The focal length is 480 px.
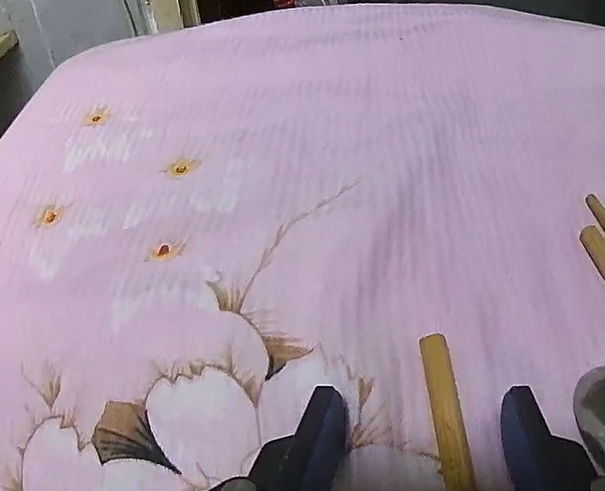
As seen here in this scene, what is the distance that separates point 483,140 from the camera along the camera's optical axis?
19.0 cm

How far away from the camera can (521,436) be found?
8.8 cm

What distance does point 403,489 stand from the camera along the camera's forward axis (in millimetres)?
105

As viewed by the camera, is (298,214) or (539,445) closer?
(539,445)

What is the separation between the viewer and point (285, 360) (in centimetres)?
13.6

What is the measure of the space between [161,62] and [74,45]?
0.413 meters

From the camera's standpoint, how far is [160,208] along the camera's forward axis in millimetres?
189

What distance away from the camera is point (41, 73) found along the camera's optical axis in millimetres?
585

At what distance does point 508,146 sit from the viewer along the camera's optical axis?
0.186 m

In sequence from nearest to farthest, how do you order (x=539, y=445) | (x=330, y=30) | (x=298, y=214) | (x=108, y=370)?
(x=539, y=445)
(x=108, y=370)
(x=298, y=214)
(x=330, y=30)

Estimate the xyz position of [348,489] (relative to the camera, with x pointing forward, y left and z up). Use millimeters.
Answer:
(108, -9, -61)

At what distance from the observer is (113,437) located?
129 millimetres

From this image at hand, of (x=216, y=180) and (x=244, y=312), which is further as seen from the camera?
(x=216, y=180)

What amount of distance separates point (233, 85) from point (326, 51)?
0.180 feet

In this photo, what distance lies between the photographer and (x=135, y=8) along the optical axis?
0.539 m

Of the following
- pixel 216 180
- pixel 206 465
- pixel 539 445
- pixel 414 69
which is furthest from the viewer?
pixel 414 69

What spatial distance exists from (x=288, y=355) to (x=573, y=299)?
3.58 inches

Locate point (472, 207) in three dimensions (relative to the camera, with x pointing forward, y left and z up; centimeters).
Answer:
(16.5, -6.1, 1.4)

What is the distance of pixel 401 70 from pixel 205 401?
0.601 ft

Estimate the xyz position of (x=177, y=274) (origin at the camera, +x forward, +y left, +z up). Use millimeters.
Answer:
(164, 44, -10)

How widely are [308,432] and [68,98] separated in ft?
0.822

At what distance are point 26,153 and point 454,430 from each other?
0.247 m

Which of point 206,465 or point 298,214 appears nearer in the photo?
point 206,465
